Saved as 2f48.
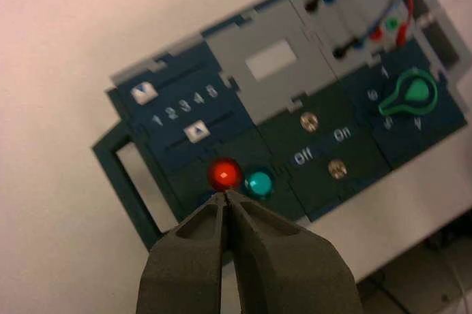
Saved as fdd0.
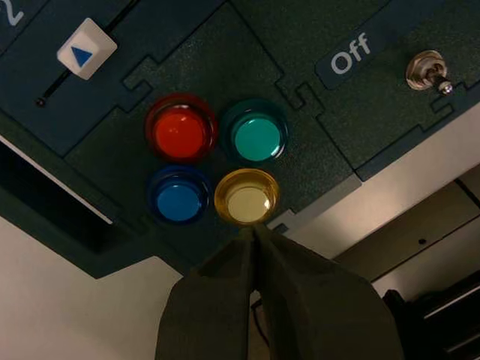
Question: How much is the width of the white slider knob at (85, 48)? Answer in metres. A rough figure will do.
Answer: 0.02 metres

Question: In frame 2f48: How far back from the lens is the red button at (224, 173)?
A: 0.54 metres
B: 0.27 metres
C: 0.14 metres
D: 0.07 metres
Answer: B

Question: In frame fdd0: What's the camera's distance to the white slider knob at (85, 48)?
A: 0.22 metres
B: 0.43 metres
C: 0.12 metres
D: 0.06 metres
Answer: C

